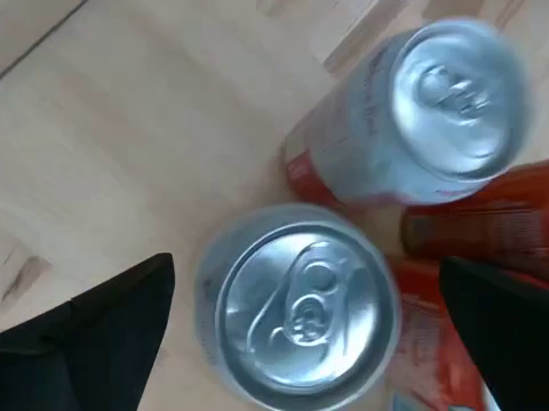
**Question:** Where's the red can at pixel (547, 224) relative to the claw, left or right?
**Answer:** Right.

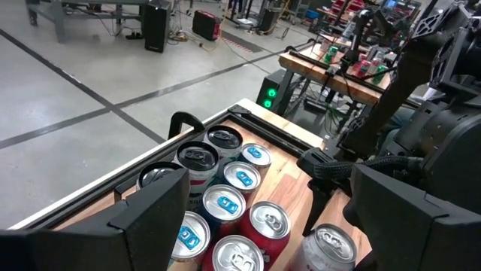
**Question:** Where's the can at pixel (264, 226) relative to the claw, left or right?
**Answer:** Right.

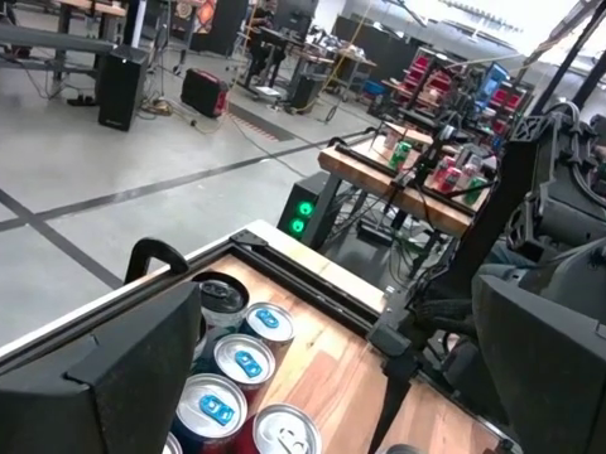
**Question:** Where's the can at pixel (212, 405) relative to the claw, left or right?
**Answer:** Left.

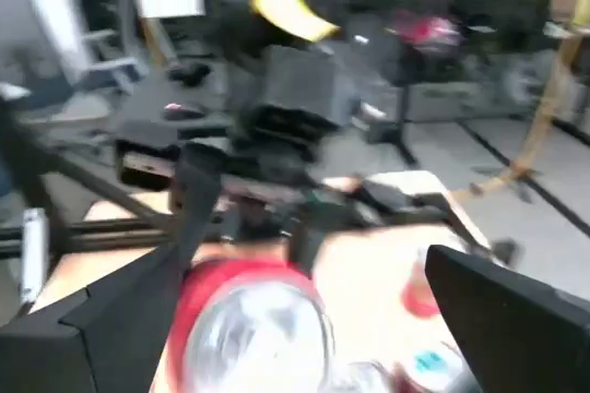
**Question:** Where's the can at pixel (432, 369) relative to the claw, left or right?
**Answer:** Right.

